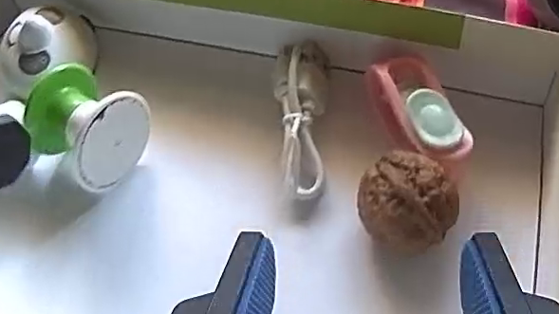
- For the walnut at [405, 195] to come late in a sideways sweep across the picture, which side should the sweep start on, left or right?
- left
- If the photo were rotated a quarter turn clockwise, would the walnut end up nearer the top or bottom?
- bottom
